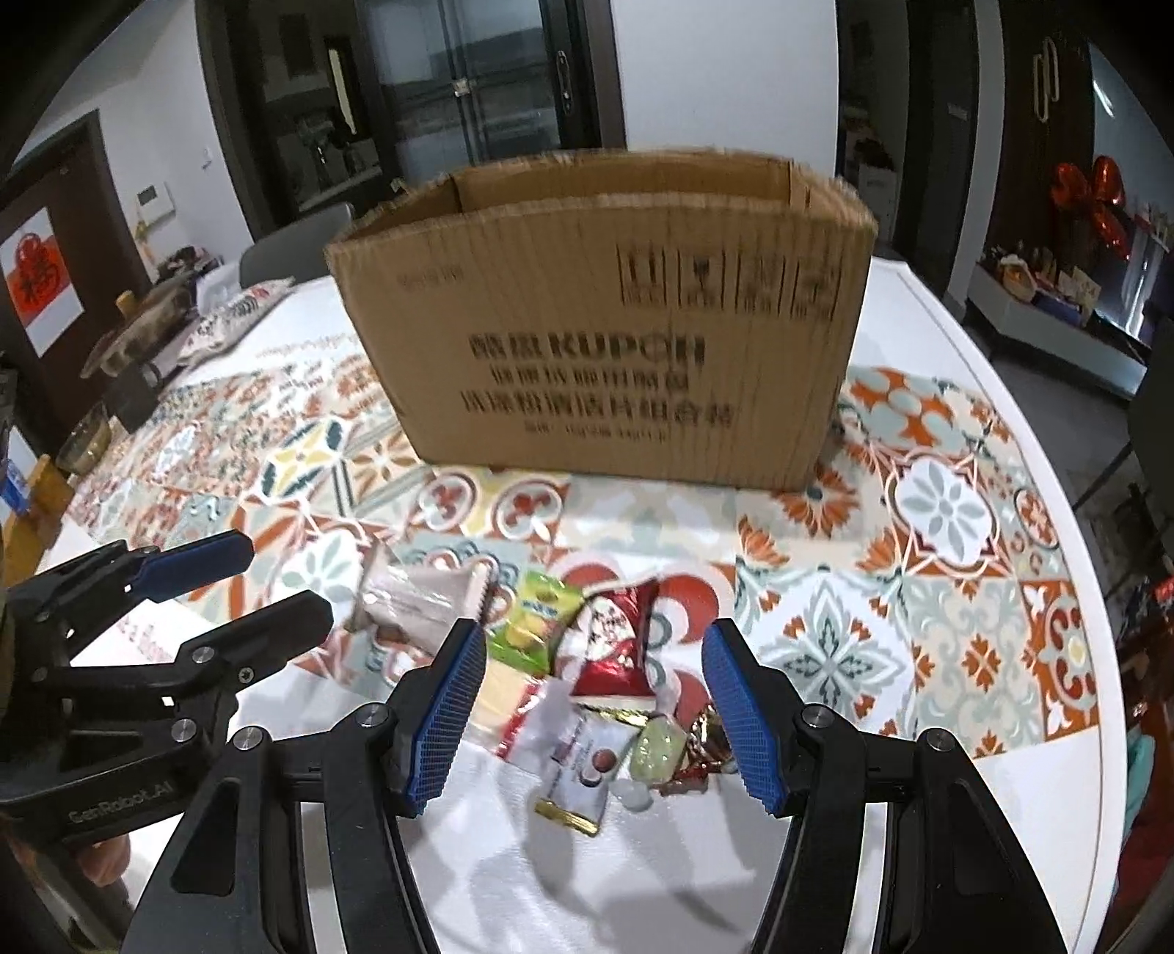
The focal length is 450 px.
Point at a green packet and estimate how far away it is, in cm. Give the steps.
Location: (548, 604)
Edges: (509, 610), (560, 635)
Size in the image = sqrt((560 - 509)**2 + (635 - 610)**2) = 57 px
Real size ~ 2.5 cm
Depth = focal length * real size / size in the image = 450 * 2.5 / 57 = 19.7 cm
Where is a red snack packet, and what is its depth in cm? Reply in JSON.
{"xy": [613, 680], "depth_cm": 16.5}
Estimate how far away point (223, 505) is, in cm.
28.2
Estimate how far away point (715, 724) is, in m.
0.154
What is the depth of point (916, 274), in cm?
211.2
